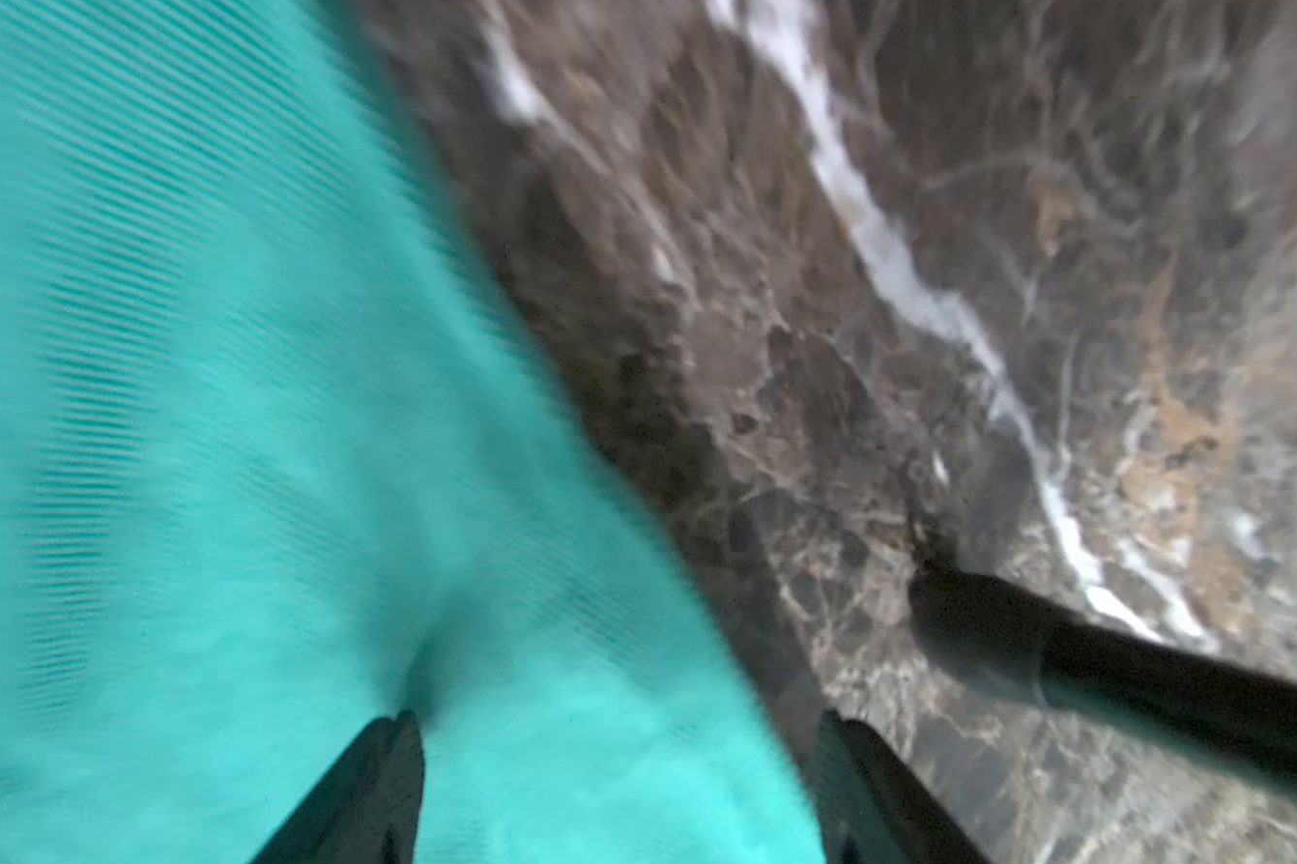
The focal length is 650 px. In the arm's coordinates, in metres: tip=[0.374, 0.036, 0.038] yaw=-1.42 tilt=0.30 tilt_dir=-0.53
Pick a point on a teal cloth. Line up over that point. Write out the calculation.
Teal cloth: at (161, 487)
Spot straight below the gripper: (603, 671)
Gap right in the image ≈ -0.062 m
Gap up in the image ≈ 0.038 m
Image right, in the arm's axes = (cos(yaw), sin(yaw)) = (cos(-1.42), sin(-1.42)) = (0.150, -0.989)
Image up, in the arm's axes = (-sin(yaw), cos(yaw)) = (0.989, 0.150)
Move = gap right * image right + gap up * image up = -0.062 * (0.150, -0.989) + 0.038 * (0.989, 0.150) = (0.028, 0.067) m
Goal = tip + move = (0.374, 0.036) + (0.028, 0.067) = (0.402, 0.103) m
Distance to move = sqrt(0.028^2 + 0.067^2) = 0.073 m
Lined up already (within 0.02 m)? 0.073 >= 0.02, so no
